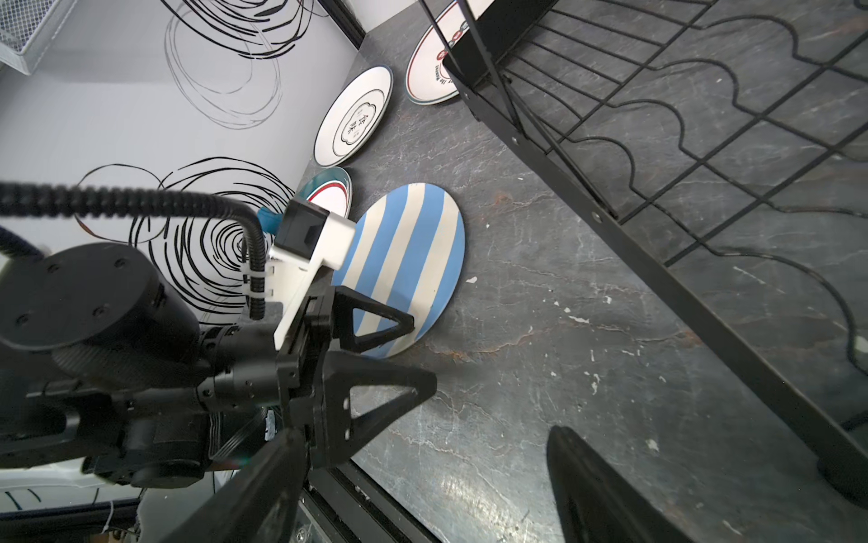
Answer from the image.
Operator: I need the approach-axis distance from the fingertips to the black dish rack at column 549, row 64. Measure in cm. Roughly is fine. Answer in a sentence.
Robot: Along the gripper's pointing direction, the black dish rack at column 549, row 64 lies ahead of the fingertips by 32 centimeters.
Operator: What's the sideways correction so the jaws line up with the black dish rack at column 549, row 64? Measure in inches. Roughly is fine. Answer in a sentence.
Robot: Taken left-right from the claw, the black dish rack at column 549, row 64 is located 5 inches right.
